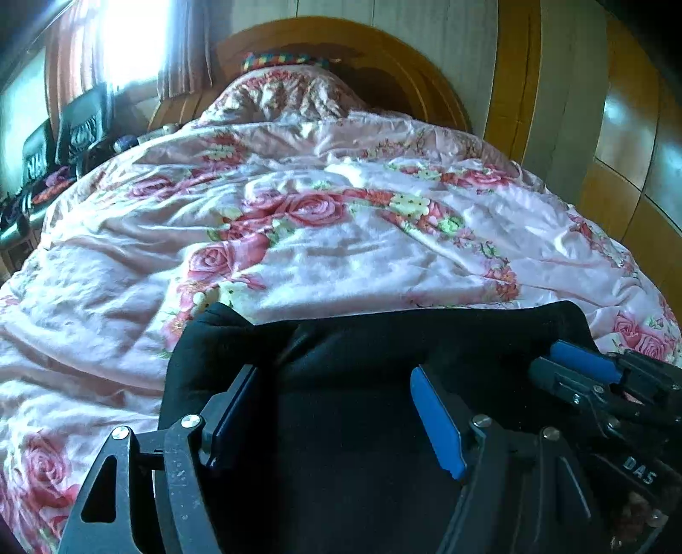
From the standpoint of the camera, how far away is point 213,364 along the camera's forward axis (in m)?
0.115

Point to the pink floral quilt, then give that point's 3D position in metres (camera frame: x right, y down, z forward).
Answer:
(324,239), at (-0.012, -0.061, 0.268)

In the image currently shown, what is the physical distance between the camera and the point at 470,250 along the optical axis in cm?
27.9

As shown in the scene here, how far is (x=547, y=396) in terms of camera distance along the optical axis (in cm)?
10.9

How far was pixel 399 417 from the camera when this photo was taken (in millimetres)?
111

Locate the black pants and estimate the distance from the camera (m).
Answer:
(350,354), 0.127 m

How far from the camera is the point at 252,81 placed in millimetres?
892

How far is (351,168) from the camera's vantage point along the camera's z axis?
405 mm

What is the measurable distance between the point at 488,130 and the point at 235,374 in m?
2.343

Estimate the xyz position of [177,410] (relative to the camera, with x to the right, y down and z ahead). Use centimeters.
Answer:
(-7.2, 5.1, 9.7)

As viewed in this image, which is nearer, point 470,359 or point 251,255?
point 470,359

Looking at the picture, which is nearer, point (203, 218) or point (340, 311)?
point (340, 311)

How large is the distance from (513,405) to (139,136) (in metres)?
2.074

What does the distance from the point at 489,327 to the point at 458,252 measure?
0.543 ft

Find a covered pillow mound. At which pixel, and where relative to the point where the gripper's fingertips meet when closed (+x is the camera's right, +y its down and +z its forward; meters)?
(281, 98), offset (-0.238, -0.914, 0.769)

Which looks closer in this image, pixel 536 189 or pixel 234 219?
pixel 234 219

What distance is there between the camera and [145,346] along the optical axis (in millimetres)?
160

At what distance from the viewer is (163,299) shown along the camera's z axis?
0.200 meters

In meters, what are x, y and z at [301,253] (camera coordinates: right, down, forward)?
(-0.033, -0.042, 0.249)

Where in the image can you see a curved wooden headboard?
(384,51)

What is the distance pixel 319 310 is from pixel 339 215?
0.473ft
